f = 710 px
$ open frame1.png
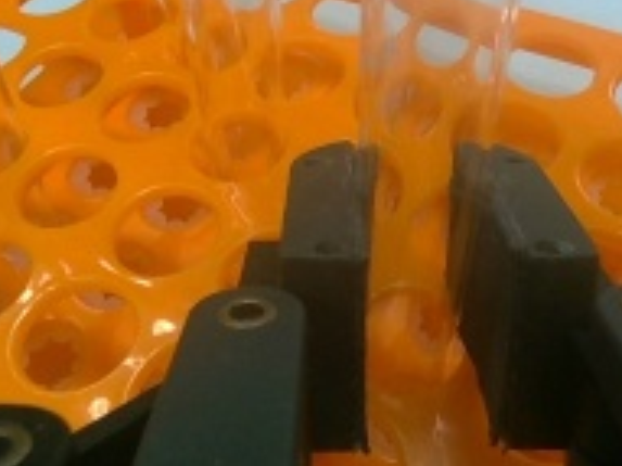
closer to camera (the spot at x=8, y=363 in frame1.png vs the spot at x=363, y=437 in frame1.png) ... The spot at x=363, y=437 in frame1.png.
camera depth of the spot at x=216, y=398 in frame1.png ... 63 mm.
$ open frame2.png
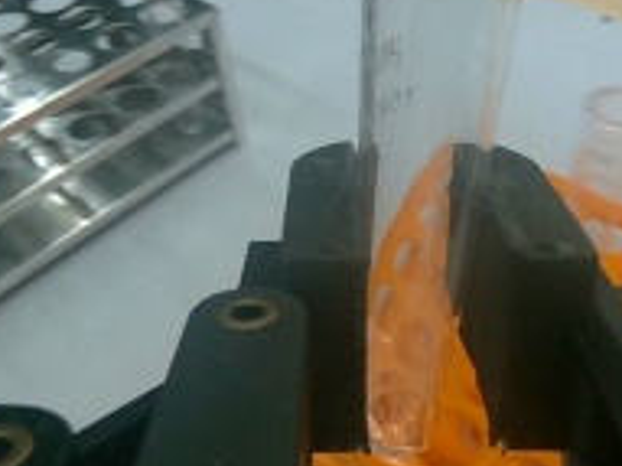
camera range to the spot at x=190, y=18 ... 289 mm.
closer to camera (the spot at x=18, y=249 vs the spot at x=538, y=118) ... The spot at x=18, y=249.
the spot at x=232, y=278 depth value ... 287 mm.
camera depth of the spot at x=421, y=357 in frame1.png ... 90 mm.
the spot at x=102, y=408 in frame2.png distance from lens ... 253 mm.
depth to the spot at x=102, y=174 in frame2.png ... 305 mm.
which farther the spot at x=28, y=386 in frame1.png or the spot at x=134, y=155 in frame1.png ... The spot at x=134, y=155 in frame1.png.
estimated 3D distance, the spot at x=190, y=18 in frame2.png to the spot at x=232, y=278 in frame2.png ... 107 mm.
